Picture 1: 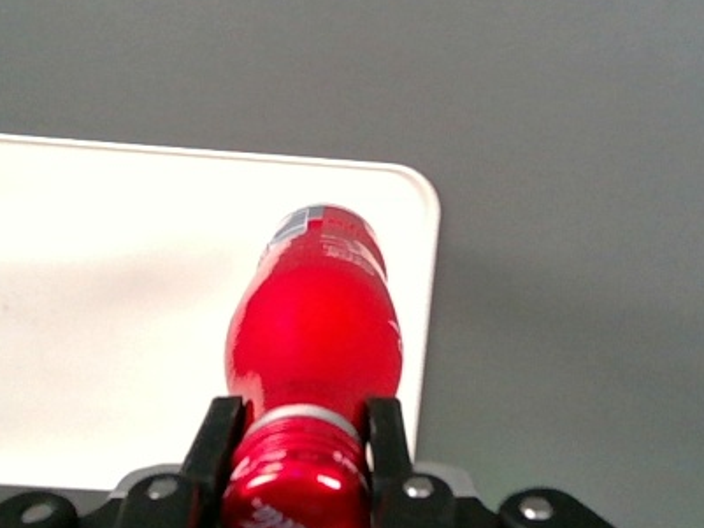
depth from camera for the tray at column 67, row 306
I'd estimate 0.488 metres.
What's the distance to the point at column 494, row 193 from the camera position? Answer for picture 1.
The camera is 0.474 metres from the point at column 494, row 193.
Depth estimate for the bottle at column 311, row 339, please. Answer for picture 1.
Estimated at 0.161 metres.
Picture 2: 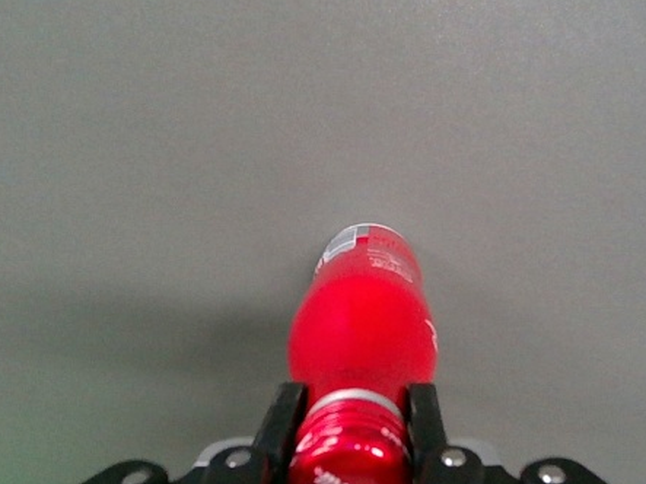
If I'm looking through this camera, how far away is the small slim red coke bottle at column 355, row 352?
That's 0.154 metres.
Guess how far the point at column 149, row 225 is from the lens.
Approximately 0.304 metres.
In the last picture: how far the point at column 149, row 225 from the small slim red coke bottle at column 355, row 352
It comes to 0.183 metres.
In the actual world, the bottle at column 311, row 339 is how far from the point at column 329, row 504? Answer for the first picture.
Roughly 0.048 metres.
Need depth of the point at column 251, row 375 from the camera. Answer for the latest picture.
Depth: 0.317 metres.
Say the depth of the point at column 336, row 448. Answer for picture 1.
Estimated at 0.125 metres.
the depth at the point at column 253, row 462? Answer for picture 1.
It's 0.123 metres away.
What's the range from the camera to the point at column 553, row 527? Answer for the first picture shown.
The depth is 0.100 metres.
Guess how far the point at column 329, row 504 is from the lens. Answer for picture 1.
Depth: 0.119 metres.
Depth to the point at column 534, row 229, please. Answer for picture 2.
It's roughly 0.293 metres from the lens.
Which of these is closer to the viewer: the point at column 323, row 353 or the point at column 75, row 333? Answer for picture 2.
The point at column 323, row 353 is in front.
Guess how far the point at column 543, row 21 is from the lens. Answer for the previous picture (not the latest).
Roughly 0.440 metres.
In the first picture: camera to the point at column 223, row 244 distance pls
Depth: 0.478 metres.
